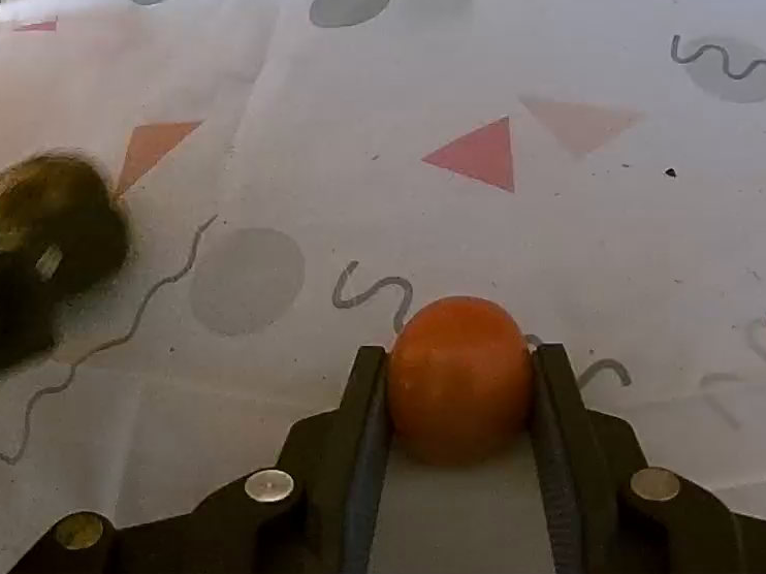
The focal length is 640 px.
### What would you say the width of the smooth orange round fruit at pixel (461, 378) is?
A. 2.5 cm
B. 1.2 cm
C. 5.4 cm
A

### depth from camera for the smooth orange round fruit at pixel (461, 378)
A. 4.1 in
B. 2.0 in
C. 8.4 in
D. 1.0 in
A

